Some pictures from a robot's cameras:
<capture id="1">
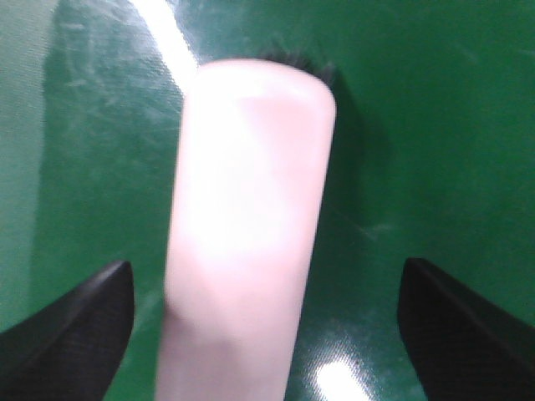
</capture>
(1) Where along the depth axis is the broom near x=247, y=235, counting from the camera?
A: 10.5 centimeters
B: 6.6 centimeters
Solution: A: 10.5 centimeters
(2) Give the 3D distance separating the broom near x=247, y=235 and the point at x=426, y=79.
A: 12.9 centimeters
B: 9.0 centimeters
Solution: B: 9.0 centimeters
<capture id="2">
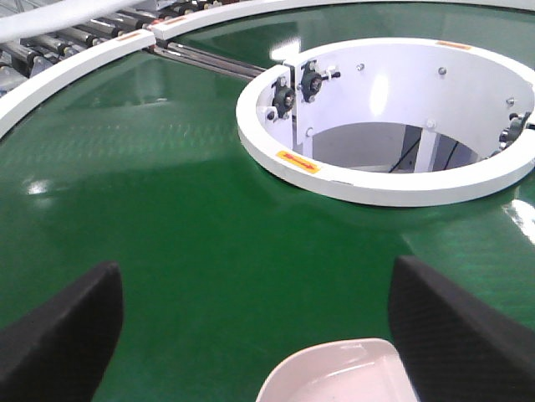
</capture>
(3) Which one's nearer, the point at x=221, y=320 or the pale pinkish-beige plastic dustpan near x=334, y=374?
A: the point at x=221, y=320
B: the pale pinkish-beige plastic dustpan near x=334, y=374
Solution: B: the pale pinkish-beige plastic dustpan near x=334, y=374
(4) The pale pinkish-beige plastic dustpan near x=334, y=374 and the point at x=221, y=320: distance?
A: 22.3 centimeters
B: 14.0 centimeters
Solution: B: 14.0 centimeters
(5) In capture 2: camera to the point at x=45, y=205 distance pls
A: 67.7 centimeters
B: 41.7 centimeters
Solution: A: 67.7 centimeters
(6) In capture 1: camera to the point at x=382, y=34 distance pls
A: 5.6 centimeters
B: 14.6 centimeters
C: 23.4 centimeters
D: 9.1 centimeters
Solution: B: 14.6 centimeters
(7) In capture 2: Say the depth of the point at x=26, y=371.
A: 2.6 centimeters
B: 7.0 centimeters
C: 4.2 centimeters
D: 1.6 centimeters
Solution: B: 7.0 centimeters
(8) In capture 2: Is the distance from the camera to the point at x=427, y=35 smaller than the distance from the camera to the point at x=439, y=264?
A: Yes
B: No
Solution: B: No
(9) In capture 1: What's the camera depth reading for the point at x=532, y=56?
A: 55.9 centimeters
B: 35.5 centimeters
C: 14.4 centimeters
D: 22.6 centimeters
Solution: C: 14.4 centimeters
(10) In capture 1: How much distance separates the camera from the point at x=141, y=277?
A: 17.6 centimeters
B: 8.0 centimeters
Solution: A: 17.6 centimeters
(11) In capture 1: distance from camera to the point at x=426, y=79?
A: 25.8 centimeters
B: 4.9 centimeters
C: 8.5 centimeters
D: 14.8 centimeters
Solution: D: 14.8 centimeters
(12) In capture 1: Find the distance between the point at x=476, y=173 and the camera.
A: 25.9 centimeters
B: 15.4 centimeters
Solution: B: 15.4 centimeters
